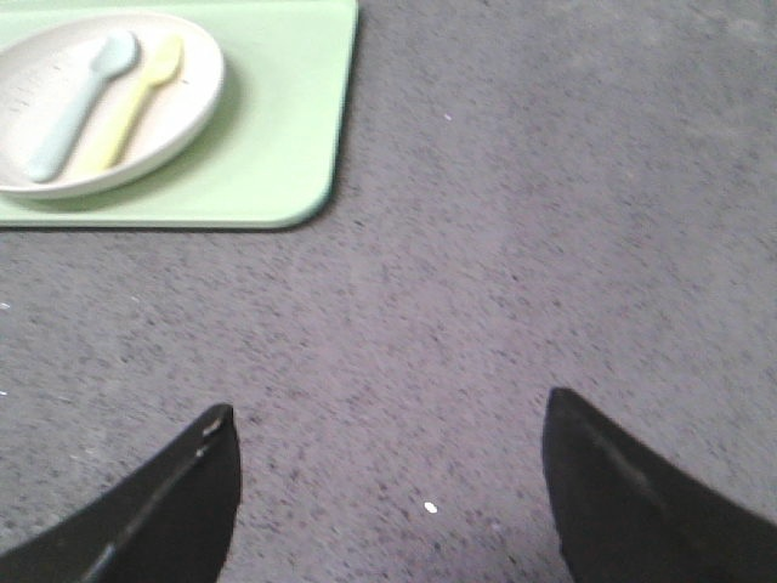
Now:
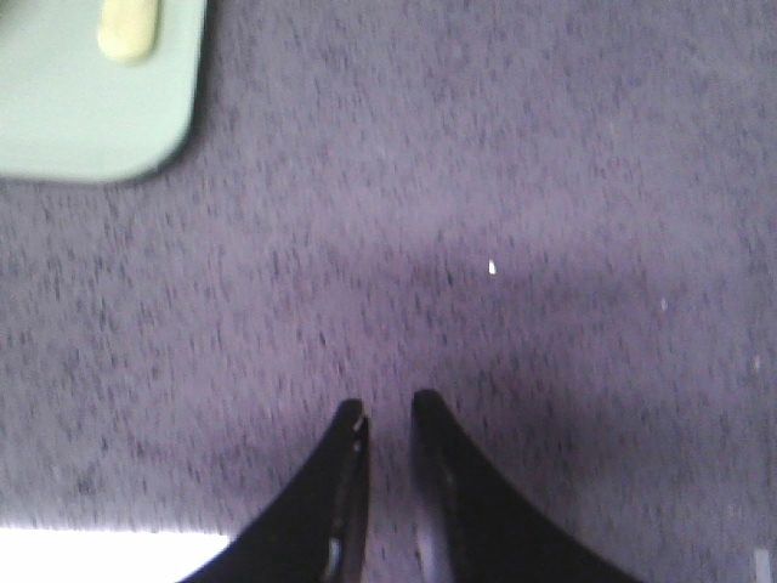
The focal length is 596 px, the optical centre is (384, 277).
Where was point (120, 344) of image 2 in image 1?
[281, 324]
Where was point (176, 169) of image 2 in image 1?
[318, 220]
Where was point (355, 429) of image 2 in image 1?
on the gripper
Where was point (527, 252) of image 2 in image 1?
[577, 254]
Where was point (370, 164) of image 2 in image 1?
[452, 209]
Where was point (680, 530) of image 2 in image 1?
[746, 449]
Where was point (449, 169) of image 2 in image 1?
[510, 207]
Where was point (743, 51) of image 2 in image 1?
[739, 116]
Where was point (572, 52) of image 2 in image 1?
[597, 132]
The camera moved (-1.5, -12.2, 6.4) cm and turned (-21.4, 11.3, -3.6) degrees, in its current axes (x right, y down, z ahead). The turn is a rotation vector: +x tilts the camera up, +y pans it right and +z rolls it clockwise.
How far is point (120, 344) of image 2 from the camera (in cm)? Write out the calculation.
Match in image 1: (281, 324)
Lens distortion: small
Without the rotation = (281, 324) rotated by (21.4, -11.3, 3.6) degrees = (149, 80)
Shift in y = 80 − 344 = -264 px
Pixels from centre = 80 − 277 = -197 px
Depth = (focal length × move down − pixels from centre × move ahead) ÷ shift = (596 × (-12.2) − (-197) × 6.4) ÷ (-264) = (-7271.2 − (-1260.8)) ÷ (-264) = -6010.4 ÷ (-264) = 22.8 cm
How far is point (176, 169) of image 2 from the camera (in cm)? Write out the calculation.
Match in image 1: (318, 220)
Lens distortion: small
Without the rotation = (318, 220) rotated by (21.4, -11.3, 3.6) degrees = (190, -43)
Shift in y = -43 − 169 = -212 px
Pixels from centre = -43 − 277 = -320 px
Depth = (focal length × move down − pixels from centre × move ahead) ÷ shift = (596 × (-12.2) − (-320) × 6.4) ÷ (-212) = (-7271.2 − (-2048)) ÷ (-212) = -5223.2 ÷ (-212) = 24.6 cm
